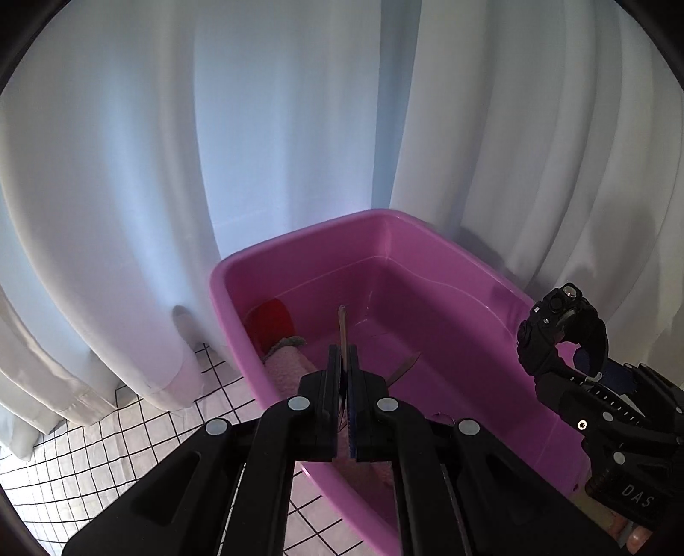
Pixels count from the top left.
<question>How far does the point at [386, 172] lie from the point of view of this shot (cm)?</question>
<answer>The depth is 32.1 cm.</answer>
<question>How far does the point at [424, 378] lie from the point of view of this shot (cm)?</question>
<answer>The depth is 35.2 cm.</answer>
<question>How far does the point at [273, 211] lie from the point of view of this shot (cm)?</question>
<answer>The depth is 30.5 cm.</answer>
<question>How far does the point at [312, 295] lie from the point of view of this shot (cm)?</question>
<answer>The depth is 32.6 cm.</answer>
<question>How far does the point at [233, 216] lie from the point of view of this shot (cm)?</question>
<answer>The depth is 27.4 cm.</answer>
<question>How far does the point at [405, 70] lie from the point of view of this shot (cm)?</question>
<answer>The depth is 23.2 cm.</answer>
